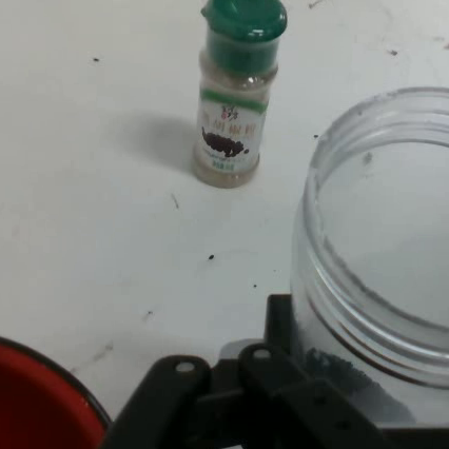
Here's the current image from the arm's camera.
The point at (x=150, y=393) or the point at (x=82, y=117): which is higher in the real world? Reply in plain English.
It's the point at (x=150, y=393).

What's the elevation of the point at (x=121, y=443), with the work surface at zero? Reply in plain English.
Its height is 16.1 cm.

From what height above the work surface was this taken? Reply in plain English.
The camera is at 27.5 cm.

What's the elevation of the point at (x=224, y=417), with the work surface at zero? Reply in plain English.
It's 14.1 cm up.

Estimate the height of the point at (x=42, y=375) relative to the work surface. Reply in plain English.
It's 6.0 cm up.

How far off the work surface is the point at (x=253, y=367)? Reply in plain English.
It's 14.8 cm up.

